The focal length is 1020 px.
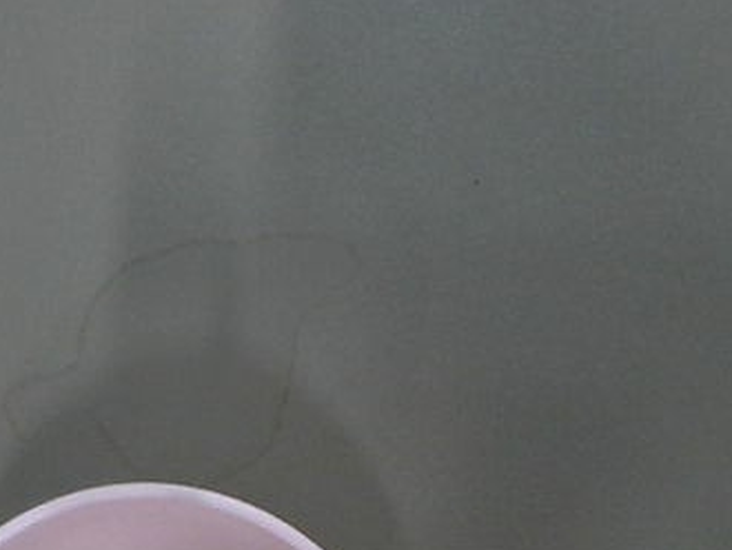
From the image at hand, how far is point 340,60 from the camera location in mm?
288

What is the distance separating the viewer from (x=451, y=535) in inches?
10.96

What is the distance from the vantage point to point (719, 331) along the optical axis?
0.918ft

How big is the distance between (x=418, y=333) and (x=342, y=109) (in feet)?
0.217

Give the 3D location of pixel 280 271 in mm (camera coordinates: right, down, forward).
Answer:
(-24, -1, 285)

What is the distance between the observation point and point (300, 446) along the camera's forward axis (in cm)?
28.1

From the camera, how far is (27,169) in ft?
0.947

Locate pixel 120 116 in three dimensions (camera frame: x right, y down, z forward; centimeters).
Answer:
(-7.0, -4.6, 28.9)

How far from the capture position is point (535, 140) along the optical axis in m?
0.285

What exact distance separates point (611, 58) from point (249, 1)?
0.103 meters

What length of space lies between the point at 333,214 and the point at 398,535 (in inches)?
3.47

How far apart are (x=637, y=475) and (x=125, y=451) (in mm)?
138

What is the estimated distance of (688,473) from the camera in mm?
278

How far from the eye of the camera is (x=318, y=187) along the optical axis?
286 millimetres

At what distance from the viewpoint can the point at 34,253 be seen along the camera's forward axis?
0.942 ft

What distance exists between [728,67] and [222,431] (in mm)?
171

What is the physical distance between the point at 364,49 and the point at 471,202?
53 millimetres

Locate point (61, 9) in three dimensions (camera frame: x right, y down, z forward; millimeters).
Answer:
(-89, -78, 291)
